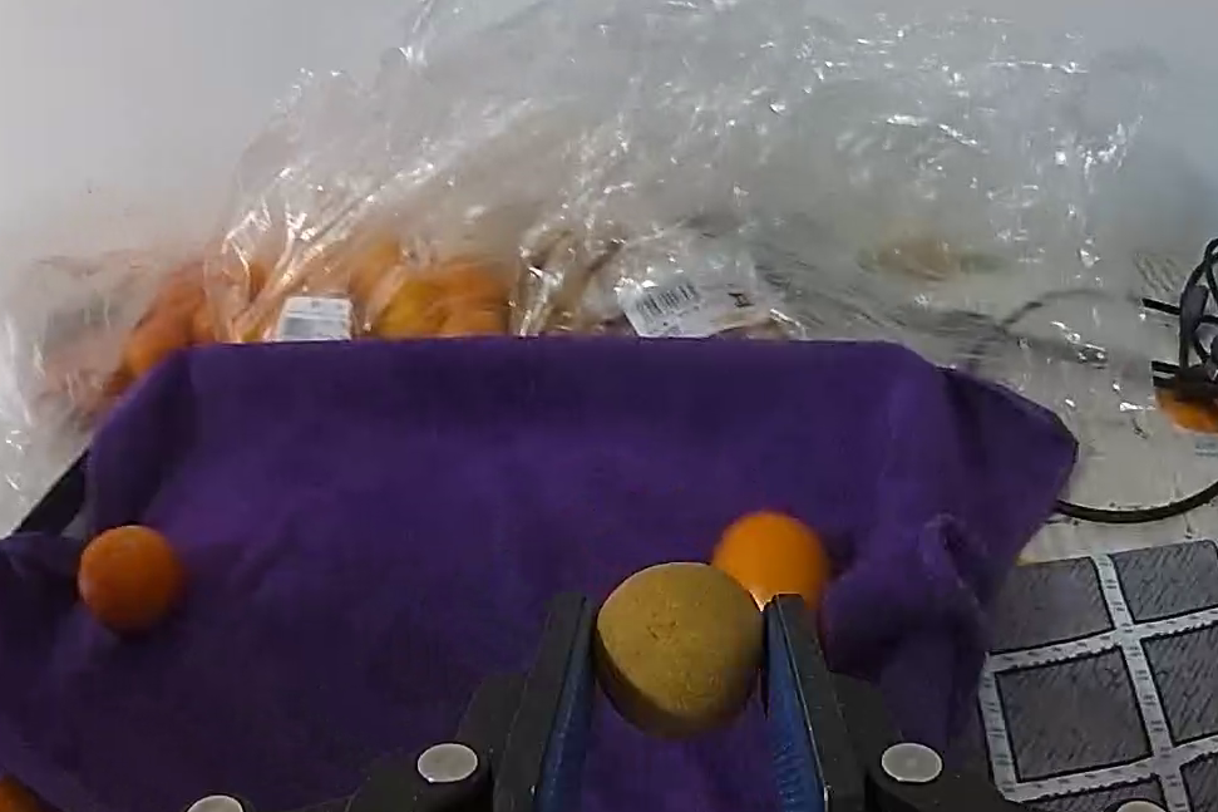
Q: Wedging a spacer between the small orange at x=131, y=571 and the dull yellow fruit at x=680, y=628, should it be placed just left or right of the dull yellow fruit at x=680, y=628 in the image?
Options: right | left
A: left
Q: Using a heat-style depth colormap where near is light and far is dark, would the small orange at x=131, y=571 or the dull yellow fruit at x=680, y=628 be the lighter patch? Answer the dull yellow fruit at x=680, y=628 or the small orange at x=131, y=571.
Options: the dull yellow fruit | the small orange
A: the dull yellow fruit
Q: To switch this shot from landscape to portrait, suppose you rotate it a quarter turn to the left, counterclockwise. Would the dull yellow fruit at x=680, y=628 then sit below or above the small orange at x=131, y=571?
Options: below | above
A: above
